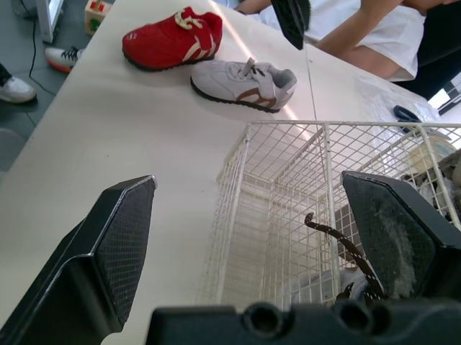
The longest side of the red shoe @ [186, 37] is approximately 0.154 meters.
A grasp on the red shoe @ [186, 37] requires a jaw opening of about 0.071 meters.
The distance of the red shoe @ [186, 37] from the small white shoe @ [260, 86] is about 0.129 meters.
